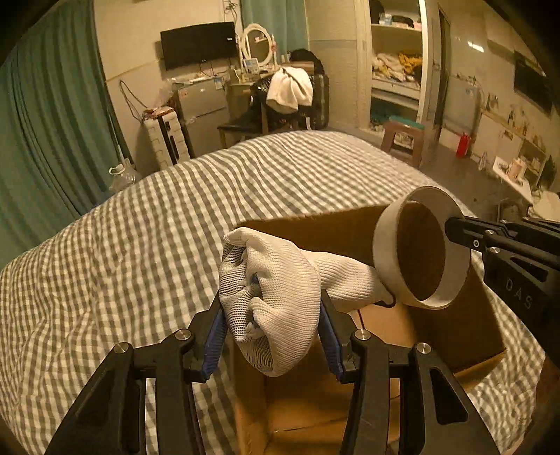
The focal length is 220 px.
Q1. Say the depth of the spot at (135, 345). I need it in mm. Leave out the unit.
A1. 199

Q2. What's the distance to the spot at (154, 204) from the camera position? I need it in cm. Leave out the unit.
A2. 33.6

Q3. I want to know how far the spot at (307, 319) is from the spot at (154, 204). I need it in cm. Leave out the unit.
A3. 34.4

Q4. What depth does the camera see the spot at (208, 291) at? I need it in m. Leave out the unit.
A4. 0.250

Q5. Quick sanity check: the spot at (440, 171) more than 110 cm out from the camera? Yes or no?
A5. yes

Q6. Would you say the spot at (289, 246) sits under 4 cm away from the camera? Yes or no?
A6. no

